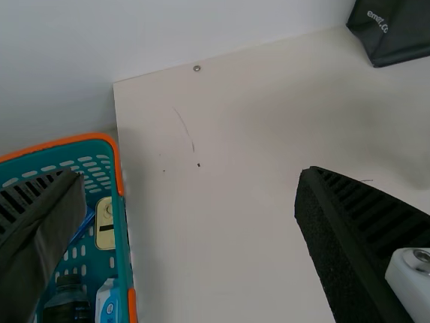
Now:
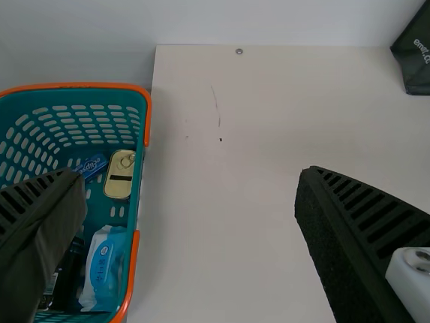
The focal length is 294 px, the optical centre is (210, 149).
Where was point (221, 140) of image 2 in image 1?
[199, 165]
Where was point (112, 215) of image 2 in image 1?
[112, 267]
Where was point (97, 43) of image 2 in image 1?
[53, 98]
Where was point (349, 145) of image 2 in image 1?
[329, 136]
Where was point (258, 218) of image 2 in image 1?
[255, 237]
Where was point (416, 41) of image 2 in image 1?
[369, 13]
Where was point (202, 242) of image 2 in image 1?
[204, 278]
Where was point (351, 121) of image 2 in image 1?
[326, 110]
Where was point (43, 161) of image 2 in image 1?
hidden
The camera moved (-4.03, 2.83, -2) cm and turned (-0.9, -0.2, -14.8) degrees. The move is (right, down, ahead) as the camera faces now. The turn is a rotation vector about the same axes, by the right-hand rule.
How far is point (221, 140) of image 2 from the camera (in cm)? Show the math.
In image 1: (199, 165)
Lens distortion: small
Corrected for the turn = (199, 165) rotated by (0.9, 0.2, 14.8) degrees = (197, 157)
Disparity in x = 197 - 221 = -24 px
Pixels from centre = 197 - 210 = -13 px
Depth = (focal length * move right - pixels from centre * move ahead) / disparity = (294 * (-4.03) - (-13) * (-2)) / (-24) = (-1184.82 - 26) / (-24) = -1210.82 / (-24) = 50.5 cm
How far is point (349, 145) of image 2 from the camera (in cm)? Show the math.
In image 1: (329, 136)
Lens distortion: small
Corrected for the turn = (329, 136) rotated by (0.9, 0.2, 14.8) degrees = (330, 162)
Disparity in x = 330 - 349 = -19 px
Pixels from centre = 330 - 210 = 120 px
Depth = (focal length * move right - pixels from centre * move ahead) / disparity = (294 * (-4.03) - 120 * (-2)) / (-19) = (-1184.82 - (-240)) / (-19) = -944.82 / (-19) = 49.7 cm
